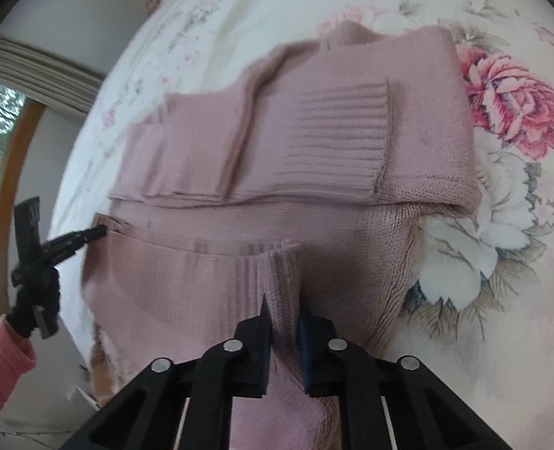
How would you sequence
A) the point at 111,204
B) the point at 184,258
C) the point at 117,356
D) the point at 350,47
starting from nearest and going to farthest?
the point at 350,47 → the point at 184,258 → the point at 117,356 → the point at 111,204

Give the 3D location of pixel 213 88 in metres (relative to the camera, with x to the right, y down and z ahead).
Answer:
(-0.085, -0.184, 0.268)

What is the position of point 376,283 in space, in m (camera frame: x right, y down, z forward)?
(0.052, 0.030, 0.113)

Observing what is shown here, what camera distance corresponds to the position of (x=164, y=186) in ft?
0.816

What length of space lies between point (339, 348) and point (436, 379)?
1.46 inches

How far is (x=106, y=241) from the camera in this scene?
317mm

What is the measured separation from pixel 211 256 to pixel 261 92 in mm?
163

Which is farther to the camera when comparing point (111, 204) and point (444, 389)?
point (111, 204)

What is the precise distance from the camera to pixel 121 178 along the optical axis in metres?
0.343

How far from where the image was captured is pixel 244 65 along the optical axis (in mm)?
247

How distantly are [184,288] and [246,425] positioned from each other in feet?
0.436

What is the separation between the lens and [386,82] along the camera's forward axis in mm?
131

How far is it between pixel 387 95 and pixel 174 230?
227 millimetres

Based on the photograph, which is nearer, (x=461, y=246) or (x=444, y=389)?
(x=444, y=389)

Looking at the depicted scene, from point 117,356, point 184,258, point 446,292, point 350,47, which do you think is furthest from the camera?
point 117,356

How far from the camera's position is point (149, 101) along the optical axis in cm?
37.2

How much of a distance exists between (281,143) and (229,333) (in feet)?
0.490

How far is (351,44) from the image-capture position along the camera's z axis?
14.7 cm

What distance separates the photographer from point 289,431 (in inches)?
4.42

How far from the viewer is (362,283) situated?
0.386ft

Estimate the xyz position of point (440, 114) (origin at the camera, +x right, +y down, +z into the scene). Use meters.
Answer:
(0.099, -0.070, 0.106)

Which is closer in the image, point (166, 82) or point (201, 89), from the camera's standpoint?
point (201, 89)

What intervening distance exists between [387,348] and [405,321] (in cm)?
1.8
